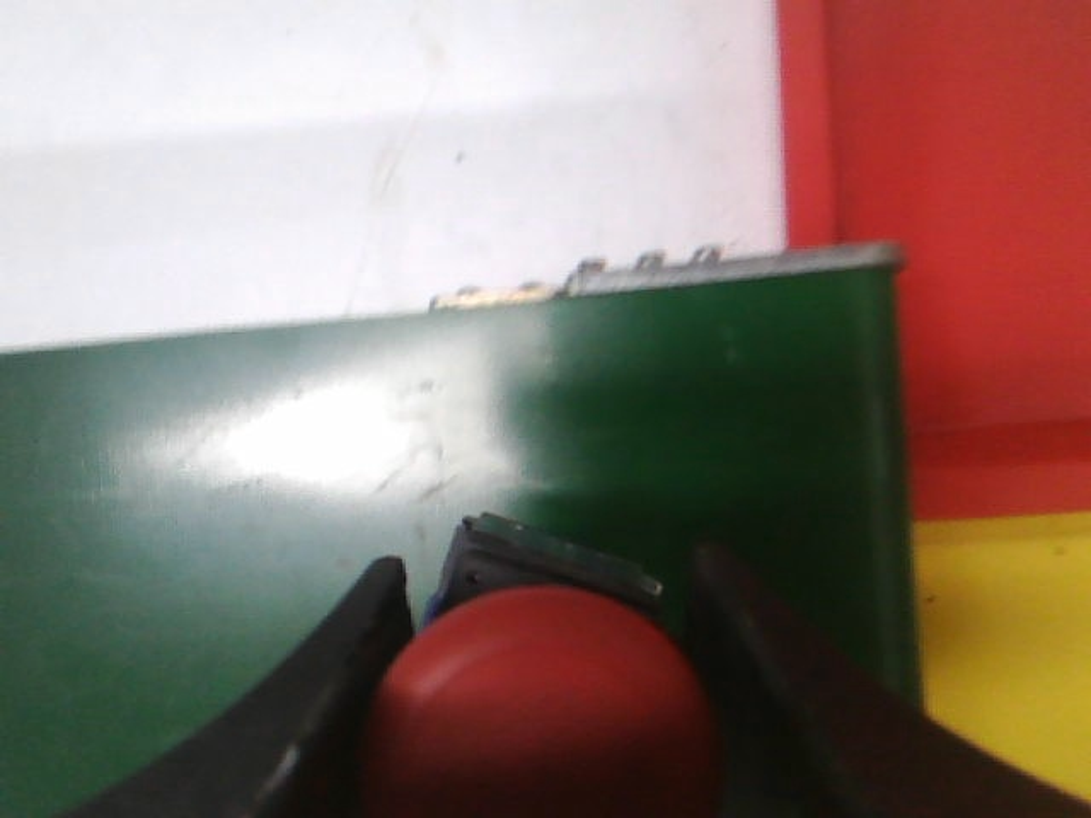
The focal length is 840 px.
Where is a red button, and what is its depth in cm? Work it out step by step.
Pixel: (537, 699)
Opposite edges: (375, 702), (706, 702)
Span in pixels = 706 - 375 = 331 px
Actual span ≈ 3.2 cm
Depth = focal length * actual span / span in pixels = 840 * 3.2 / 331 = 8.1 cm
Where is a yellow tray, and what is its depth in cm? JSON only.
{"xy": [1006, 648], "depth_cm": 25.3}
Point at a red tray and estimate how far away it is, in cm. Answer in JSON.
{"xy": [972, 224], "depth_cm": 26.0}
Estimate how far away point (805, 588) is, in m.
0.193
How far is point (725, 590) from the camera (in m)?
0.101
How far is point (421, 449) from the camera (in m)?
0.198
